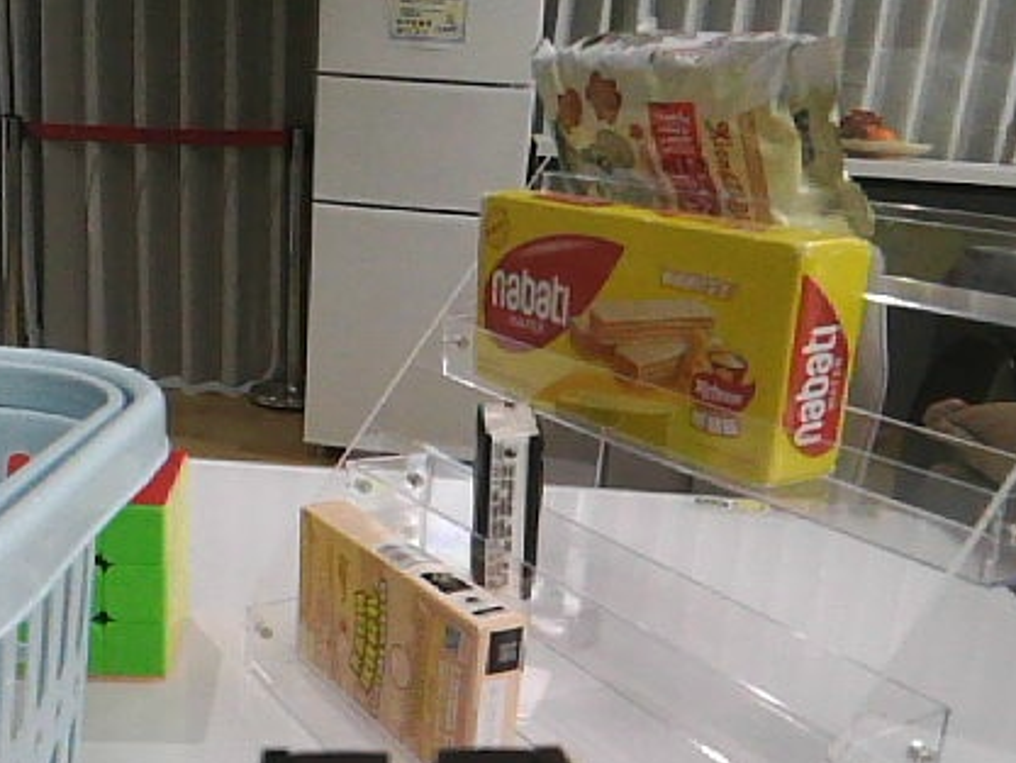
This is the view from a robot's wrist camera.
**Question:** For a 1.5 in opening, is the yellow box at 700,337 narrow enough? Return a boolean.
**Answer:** False

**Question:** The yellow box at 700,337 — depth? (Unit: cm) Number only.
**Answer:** 46.3

